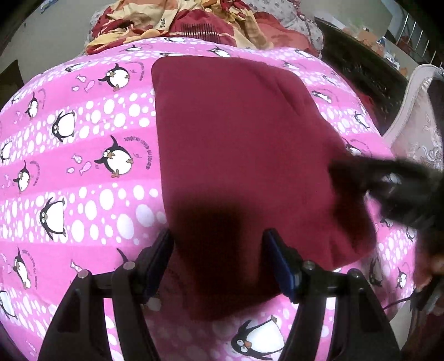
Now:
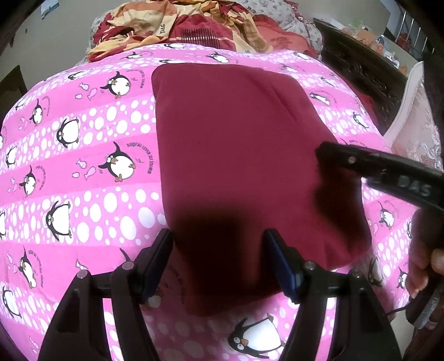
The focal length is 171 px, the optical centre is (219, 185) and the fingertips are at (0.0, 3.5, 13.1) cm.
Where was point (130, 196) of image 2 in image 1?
[128, 193]
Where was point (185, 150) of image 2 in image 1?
[188, 144]
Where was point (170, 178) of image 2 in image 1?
[170, 174]
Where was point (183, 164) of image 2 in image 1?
[186, 159]
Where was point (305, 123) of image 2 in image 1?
[309, 120]
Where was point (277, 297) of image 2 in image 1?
[281, 298]
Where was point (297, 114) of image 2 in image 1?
[301, 111]
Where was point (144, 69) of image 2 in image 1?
[144, 61]
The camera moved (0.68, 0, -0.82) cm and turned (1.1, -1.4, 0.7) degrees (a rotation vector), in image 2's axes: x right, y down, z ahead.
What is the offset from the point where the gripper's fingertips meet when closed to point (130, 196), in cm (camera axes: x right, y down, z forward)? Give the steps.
Same point in image 1: (128, 193)
Lens distortion: too large to triangulate
Depth by eye: about 16.8 cm
Right of the camera: about -9.7 cm
Down from the camera: about 1.1 cm
Offset = (right, down, depth) - fingertips = (-9.7, 1.1, 16.8) - (0.0, 3.5, 13.1) = (-9.7, -2.4, 3.7) cm
If I closed now, would that point be between the fingertips? no
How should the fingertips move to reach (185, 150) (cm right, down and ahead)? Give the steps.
Same point in image 1: (188, 144)
Lens distortion: small
Without the rotation = (188, 144) rotated by (-1.1, 1.4, -0.7) degrees = (192, 148)
Parallax in x = 192 - 185 = 7 px, too small to triangulate
Depth by eye: about 13.6 cm
Right of the camera: about -2.8 cm
Down from the camera: about -2.9 cm
Offset = (right, down, depth) - fingertips = (-2.8, -2.9, 13.6) - (0.0, 3.5, 13.1) = (-2.8, -6.4, 0.5) cm
If I closed now, would that point be between the fingertips? no
